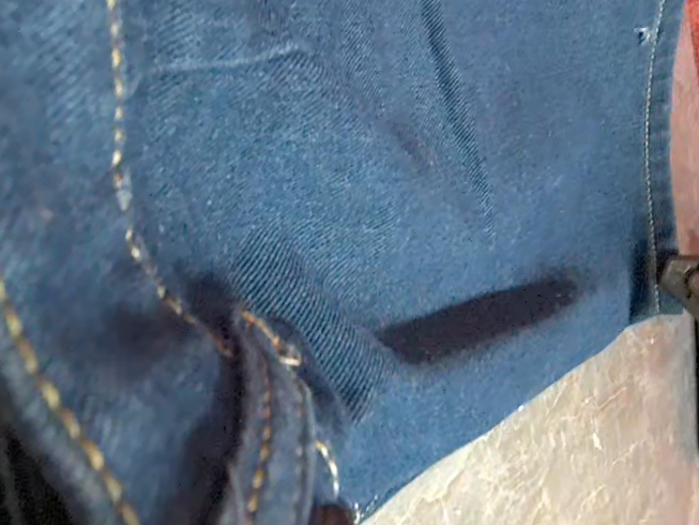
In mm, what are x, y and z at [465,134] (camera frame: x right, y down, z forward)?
(38, -41, 246)

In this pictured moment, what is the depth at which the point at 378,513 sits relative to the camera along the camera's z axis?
0.231 m

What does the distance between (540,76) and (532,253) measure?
0.067 m

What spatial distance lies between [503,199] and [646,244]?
0.185m

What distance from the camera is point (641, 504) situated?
0.458 meters

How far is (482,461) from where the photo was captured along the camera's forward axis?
11.47 inches

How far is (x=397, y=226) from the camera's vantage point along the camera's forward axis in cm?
20.5

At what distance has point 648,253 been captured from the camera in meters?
0.431

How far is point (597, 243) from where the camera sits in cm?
36.9

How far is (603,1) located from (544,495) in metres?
0.212

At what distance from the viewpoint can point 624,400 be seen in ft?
1.453

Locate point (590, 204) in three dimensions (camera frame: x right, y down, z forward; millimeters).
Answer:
(112, -28, 360)

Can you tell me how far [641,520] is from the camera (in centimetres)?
45.5

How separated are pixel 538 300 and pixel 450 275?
7.2cm

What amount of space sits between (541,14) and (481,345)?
0.137 m

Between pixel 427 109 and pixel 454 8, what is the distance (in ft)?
0.138

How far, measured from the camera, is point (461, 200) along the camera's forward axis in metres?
0.244

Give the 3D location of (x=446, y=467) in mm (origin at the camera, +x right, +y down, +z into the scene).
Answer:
(31, 63, 267)
